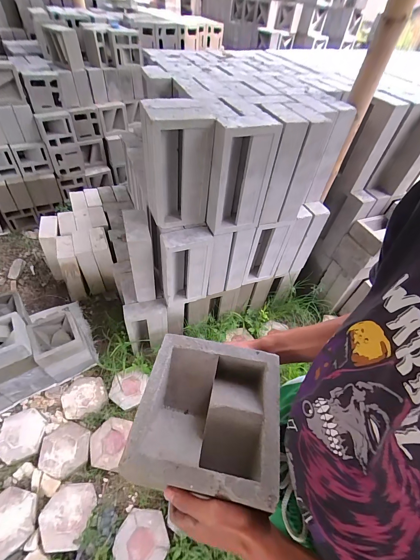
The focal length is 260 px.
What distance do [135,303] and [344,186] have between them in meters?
1.221

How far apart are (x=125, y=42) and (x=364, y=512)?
7.286 feet

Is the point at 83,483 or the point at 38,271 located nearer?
the point at 83,483

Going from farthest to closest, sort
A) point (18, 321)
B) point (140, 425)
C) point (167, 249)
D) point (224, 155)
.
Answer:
1. point (18, 321)
2. point (167, 249)
3. point (224, 155)
4. point (140, 425)

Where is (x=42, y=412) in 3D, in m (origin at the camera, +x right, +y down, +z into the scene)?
(-0.805, 0.633, 1.254)

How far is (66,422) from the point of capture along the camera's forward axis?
1.224 m

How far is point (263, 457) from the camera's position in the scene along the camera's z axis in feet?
1.112

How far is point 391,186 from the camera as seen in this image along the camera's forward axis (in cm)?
139.9

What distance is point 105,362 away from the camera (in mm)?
1391

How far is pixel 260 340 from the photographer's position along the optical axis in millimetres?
476

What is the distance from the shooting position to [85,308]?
64.59 inches

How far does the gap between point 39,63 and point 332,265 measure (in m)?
2.125

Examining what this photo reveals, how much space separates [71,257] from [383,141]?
1.688m

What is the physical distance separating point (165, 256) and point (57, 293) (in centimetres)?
105.7

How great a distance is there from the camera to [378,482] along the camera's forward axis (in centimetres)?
22.4

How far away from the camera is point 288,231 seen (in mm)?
1230

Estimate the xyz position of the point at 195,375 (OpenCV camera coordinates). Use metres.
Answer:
(-0.025, 0.159, 0.436)

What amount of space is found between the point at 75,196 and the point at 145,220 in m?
0.825

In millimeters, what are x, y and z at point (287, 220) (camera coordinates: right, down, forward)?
(348, -270, 1175)

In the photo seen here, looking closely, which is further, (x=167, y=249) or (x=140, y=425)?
(x=167, y=249)

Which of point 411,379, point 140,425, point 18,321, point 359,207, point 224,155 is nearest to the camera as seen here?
point 411,379

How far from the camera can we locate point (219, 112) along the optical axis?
0.864 meters
